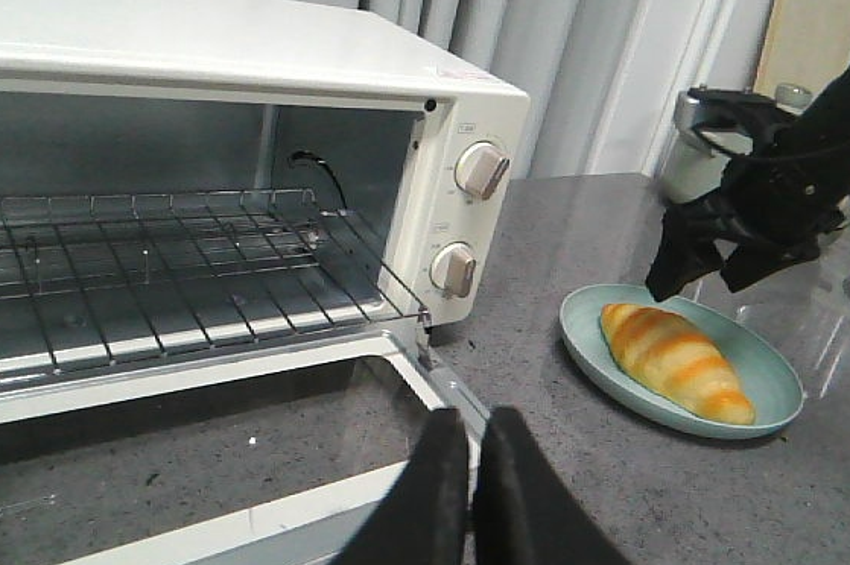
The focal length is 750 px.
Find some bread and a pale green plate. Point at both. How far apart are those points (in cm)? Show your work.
Bread: at (657, 347), depth ≈ 58.9 cm
Pale green plate: at (770, 381), depth ≈ 63.5 cm
Difference in the image plane ≈ 11.1 cm
Depth difference = 63.5 - 58.9 = 4.6 cm
Distance = √(difference in the image plane² + depth difference²) = √(11.1² + 4.6²) = 12.0 cm
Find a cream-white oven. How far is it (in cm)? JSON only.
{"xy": [250, 187], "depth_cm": 62.7}
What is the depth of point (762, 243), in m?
0.498
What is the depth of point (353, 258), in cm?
56.3
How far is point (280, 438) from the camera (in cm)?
43.5
